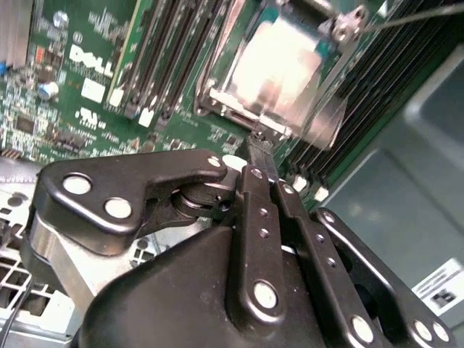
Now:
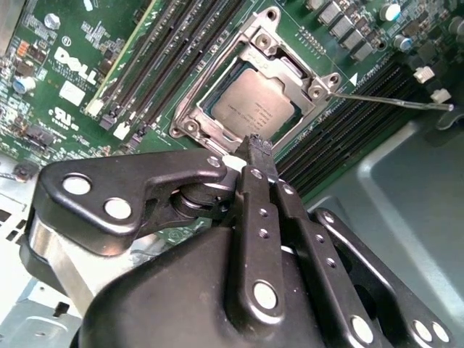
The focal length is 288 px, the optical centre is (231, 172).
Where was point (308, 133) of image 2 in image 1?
[340, 84]
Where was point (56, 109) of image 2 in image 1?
[82, 109]
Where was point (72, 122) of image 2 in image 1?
[98, 120]
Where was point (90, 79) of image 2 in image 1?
[107, 72]
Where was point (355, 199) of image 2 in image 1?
[407, 145]
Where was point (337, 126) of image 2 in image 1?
[372, 68]
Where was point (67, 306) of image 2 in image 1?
hidden
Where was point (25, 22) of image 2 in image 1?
[36, 28]
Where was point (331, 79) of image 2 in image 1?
[357, 14]
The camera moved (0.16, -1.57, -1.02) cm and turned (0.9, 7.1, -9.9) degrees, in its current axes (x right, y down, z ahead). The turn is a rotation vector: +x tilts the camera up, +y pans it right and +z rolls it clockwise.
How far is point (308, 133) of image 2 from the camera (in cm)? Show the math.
In image 1: (340, 84)
Lens distortion: small
Corrected for the turn = (340, 84) rotated by (-0.9, -7.1, 9.9) degrees = (313, 108)
Disparity in y = 108 - 133 = -25 px
Pixels from centre = 108 - 172 = -64 px
Depth = (focal length · move down - pixels from centre · move ahead) / disparity = (288 · (-1.57) - (-64) · (-1.02)) / (-25) = (-452.16 - 65.28) / (-25) = -517.44 / (-25) = 20.7 cm
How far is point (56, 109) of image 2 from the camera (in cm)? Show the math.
In image 1: (82, 109)
Lens distortion: small
Corrected for the turn = (82, 109) rotated by (-0.9, -7.1, 9.9) degrees = (48, 80)
Disparity in y = 80 - 109 = -29 px
Pixels from centre = 80 - 172 = -92 px
Depth = (focal length · move down - pixels from centre · move ahead) / disparity = (288 · (-1.57) - (-92) · (-1.02)) / (-29) = (-452.16 - 93.84) / (-29) = -546 / (-29) = 18.8 cm
